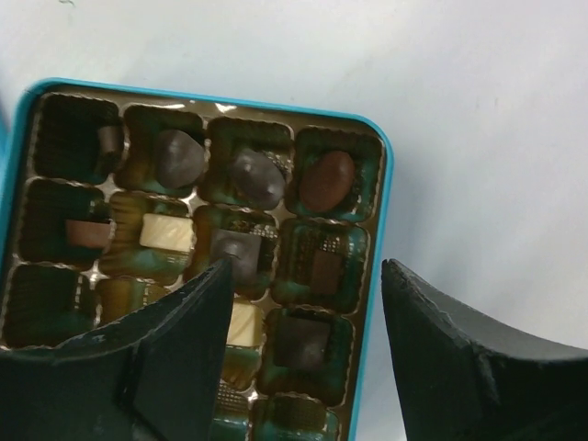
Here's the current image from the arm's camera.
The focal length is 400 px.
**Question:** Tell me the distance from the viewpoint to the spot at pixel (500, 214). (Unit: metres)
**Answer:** About 0.224 metres.

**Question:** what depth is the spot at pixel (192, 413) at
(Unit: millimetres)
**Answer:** Around 98 millimetres.

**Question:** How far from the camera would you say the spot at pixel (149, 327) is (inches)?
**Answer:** Close to 3.3 inches.

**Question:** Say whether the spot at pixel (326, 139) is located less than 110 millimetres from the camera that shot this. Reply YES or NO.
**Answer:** NO

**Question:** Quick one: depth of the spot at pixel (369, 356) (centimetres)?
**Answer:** 22.8 centimetres, roughly.

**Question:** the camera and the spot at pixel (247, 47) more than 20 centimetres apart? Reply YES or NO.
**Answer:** YES

